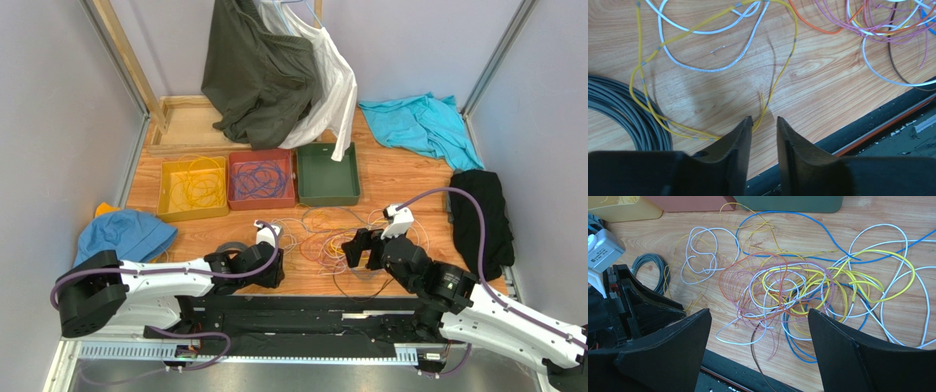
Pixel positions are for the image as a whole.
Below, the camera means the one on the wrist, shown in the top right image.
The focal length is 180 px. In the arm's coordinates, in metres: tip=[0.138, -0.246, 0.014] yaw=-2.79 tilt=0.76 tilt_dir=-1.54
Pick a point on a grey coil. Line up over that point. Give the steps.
Grey coil: at (625, 110)
Going straight down, the gripper lands at: (761, 119)
Gap right in the image ≈ -0.097 m
Gap up in the image ≈ 0.017 m
Image right, in the arm's axes = (cos(yaw), sin(yaw)) = (cos(-2.79), sin(-2.79)) = (-0.939, -0.344)
Image up, in the arm's axes = (-sin(yaw), cos(yaw)) = (0.344, -0.939)
Move = gap right × image right + gap up × image up = -0.097 × (-0.939, -0.344) + 0.017 × (0.344, -0.939) = (0.097, 0.017) m
New position = tip + move = (0.138, -0.246) + (0.097, 0.017) = (0.235, -0.229) m
Length of the move = √(0.097² + 0.017²) = 0.098 m
Lined up already (within 0.02 m)? 0.098 ≥ 0.02, so no
